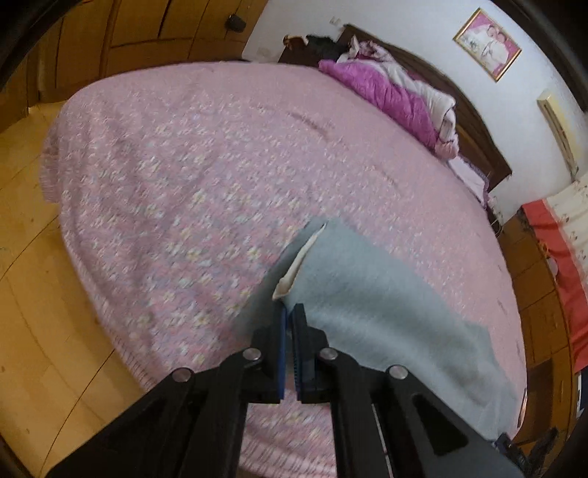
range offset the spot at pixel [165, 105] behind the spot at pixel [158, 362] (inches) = 3.6
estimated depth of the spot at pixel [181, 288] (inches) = 6.0
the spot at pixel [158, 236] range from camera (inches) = 6.1
